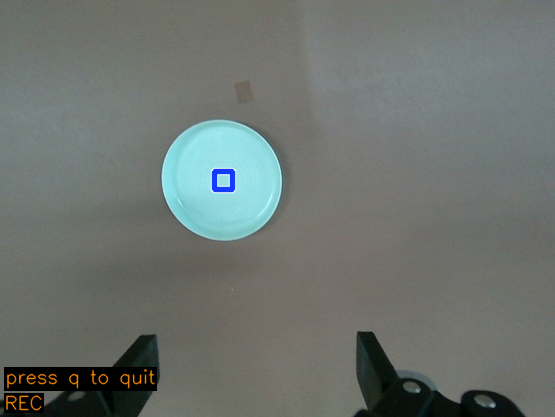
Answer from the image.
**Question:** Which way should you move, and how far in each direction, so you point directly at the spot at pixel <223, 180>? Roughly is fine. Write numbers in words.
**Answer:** Left: seventy-nine millimetres, up: eighty millimetres

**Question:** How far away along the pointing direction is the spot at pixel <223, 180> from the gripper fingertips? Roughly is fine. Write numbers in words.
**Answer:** Three hundred seventy millimetres

